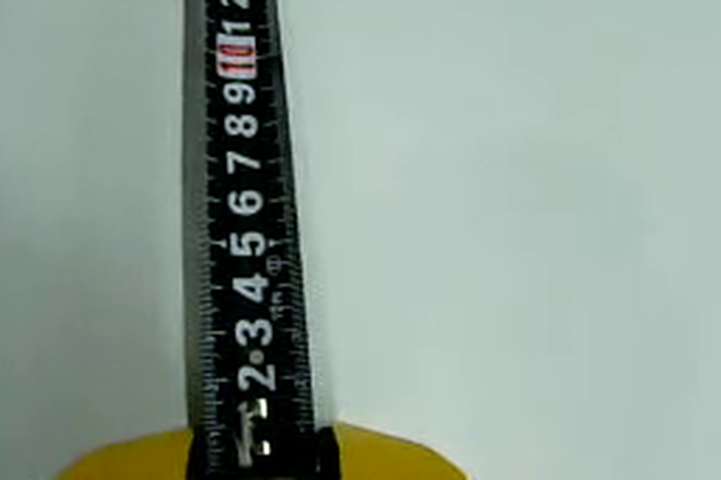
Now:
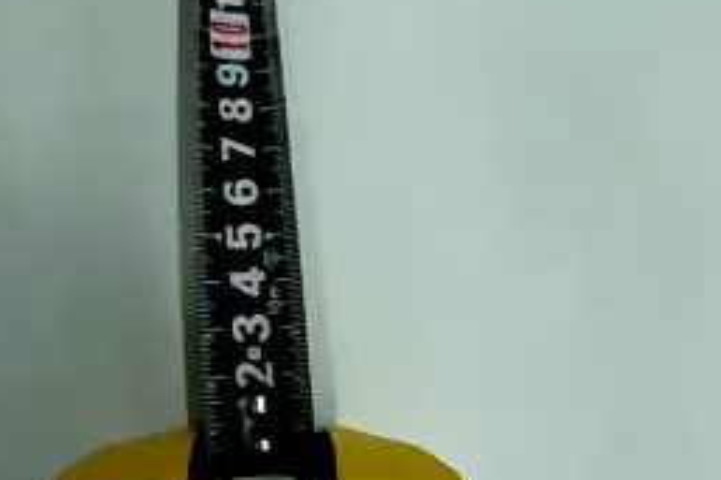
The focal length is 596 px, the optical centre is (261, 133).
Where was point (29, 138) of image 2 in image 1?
[43, 92]
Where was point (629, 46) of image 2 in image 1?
[597, 23]
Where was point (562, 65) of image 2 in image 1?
[534, 37]
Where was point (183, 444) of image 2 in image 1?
on the gripper
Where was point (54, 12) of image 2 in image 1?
out of view
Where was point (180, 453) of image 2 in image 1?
on the gripper
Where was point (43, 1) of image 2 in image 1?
out of view
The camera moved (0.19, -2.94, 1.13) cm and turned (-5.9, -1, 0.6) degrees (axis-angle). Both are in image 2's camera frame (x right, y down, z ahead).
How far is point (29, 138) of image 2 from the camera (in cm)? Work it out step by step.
Match in image 1: (43, 92)
Lens distortion: too large to triangulate
Depth ≈ 15.1 cm
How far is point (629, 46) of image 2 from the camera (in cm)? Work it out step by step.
Match in image 1: (597, 23)
Lens distortion: too large to triangulate
Depth ≈ 15.9 cm
